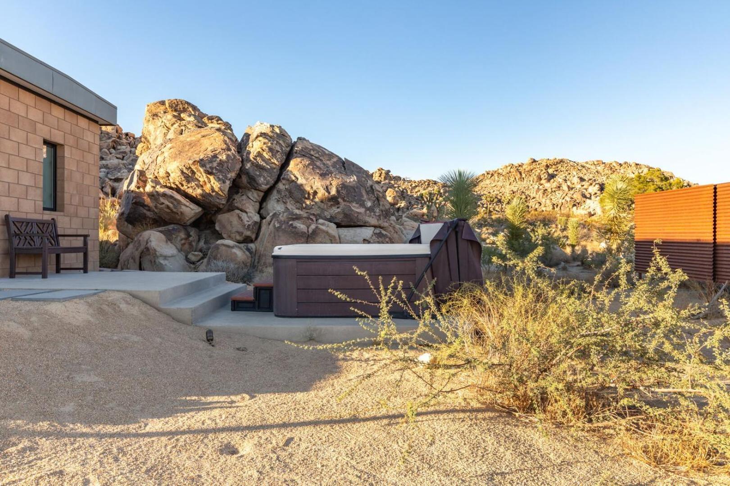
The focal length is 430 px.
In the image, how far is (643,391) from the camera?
2.47 meters

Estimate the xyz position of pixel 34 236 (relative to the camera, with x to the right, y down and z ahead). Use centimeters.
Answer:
(-473, -9, 613)

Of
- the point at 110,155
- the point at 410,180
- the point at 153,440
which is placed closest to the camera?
the point at 153,440

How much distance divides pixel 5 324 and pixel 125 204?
733cm

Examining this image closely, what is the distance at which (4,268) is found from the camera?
6.04m

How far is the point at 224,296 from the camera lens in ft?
18.5

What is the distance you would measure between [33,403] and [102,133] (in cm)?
2952

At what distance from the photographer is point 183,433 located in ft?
7.45

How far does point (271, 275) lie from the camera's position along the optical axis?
8.31 meters

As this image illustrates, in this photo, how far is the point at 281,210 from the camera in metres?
9.76

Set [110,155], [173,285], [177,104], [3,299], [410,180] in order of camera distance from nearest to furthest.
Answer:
1. [3,299]
2. [173,285]
3. [177,104]
4. [110,155]
5. [410,180]

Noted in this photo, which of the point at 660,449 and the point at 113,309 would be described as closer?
the point at 660,449

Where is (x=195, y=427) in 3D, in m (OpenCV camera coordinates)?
(-0.93, 1.01, 2.35)

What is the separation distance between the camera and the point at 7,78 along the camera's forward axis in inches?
230

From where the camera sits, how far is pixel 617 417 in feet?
7.89

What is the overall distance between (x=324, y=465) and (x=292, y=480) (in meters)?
0.18

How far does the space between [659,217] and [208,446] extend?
9631 millimetres

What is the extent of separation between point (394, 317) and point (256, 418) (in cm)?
244

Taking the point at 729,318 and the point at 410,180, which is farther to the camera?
the point at 410,180

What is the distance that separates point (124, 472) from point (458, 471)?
4.82 feet

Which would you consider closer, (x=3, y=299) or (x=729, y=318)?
(x=729, y=318)

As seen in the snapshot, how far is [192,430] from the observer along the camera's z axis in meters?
2.30

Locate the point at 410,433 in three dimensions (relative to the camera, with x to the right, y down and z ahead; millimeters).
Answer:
(249, 1040, 2344)
